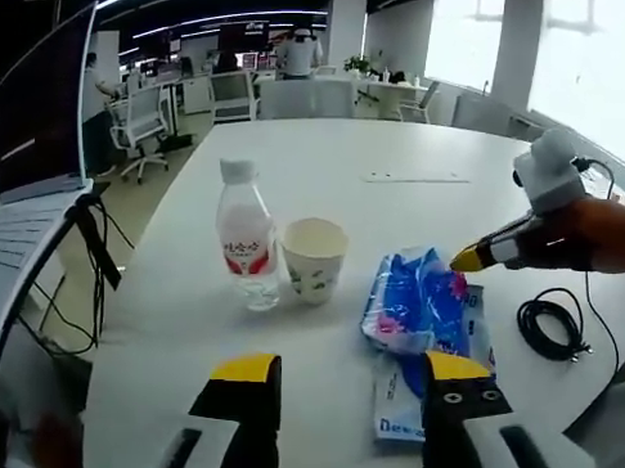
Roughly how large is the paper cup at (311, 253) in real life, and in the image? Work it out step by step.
Actual span ~ 9.1 cm
Edges: (299, 295), (322, 218)
Span in pixels = sqrt((322 - 299)**2 + (295 - 218)**2) = 80 px
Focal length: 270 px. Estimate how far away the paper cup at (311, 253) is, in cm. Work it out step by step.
Depth = focal length * actual span / span in pixels = 270 * 9.1 / 80 = 30.7 cm
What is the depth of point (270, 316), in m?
0.29
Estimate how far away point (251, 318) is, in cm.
28.5
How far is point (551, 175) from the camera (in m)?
0.20
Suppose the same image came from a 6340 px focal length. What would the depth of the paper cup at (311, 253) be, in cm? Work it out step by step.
Depth = focal length * actual span / span in pixels = 6340 * 9.1 / 80 = 721.2 cm
